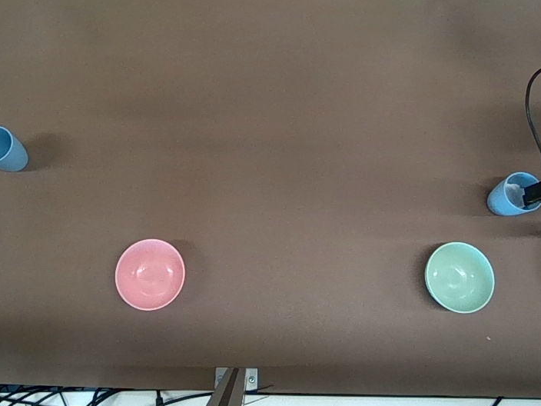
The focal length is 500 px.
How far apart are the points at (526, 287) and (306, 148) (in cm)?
52.7
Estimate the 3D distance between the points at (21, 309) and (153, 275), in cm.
26.6
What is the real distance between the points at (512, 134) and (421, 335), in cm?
49.2
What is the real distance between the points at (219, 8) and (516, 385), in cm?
101.6
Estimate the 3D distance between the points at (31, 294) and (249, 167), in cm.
51.4
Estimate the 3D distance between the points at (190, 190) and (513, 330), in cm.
70.9
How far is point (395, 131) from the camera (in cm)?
112.0
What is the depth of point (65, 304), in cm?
100.0
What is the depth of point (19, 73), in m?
1.166
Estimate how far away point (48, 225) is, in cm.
105.1
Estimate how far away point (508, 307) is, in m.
1.002
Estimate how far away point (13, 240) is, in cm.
104.6
